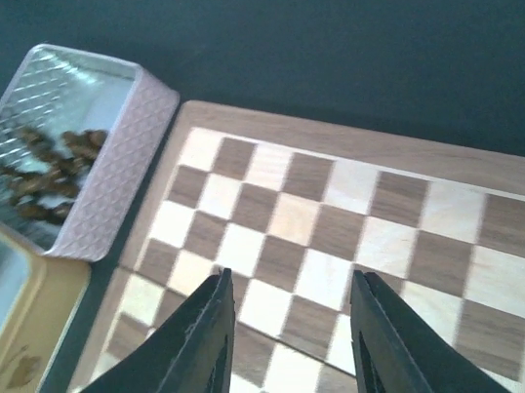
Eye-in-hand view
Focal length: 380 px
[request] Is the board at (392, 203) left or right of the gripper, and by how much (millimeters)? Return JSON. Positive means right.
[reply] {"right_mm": 63}
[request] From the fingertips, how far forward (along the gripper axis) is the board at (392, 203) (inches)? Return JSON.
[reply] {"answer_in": 5.0}
